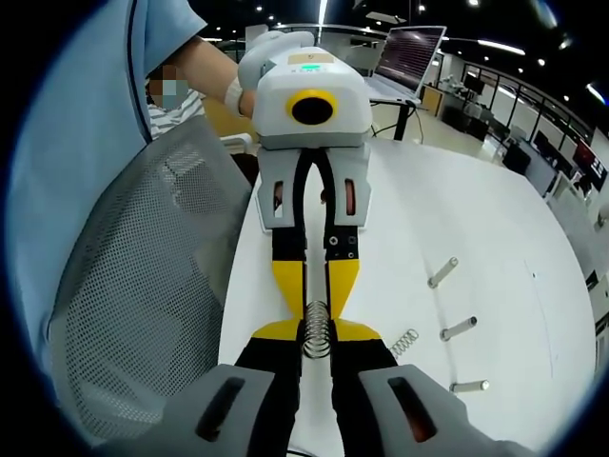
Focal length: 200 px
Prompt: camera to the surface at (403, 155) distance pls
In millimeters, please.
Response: 465 millimeters

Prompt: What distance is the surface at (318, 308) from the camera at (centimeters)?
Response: 13 centimeters

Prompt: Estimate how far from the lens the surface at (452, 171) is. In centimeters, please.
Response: 44 centimeters

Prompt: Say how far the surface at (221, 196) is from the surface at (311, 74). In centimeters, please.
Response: 25 centimeters

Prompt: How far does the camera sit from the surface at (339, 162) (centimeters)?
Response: 14 centimeters

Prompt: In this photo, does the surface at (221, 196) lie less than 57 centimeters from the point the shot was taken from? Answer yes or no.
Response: yes

